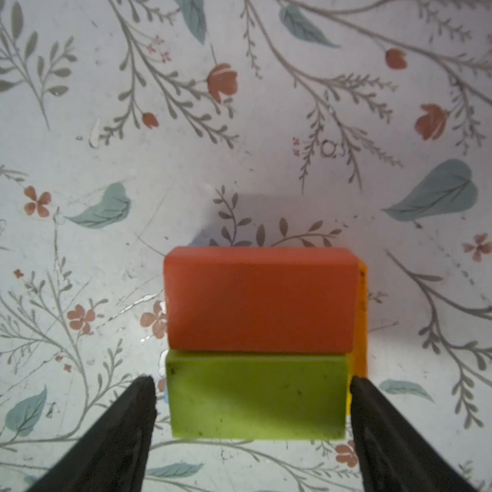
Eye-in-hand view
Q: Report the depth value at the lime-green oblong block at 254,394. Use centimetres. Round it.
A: approx. 9 centimetres
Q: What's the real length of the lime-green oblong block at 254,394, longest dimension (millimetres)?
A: approx. 60 millimetres
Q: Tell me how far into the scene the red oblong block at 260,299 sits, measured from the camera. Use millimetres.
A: approx. 86 millimetres
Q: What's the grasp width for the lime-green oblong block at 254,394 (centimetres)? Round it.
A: approx. 3 centimetres
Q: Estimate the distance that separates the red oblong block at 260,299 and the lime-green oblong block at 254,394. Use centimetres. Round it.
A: approx. 3 centimetres
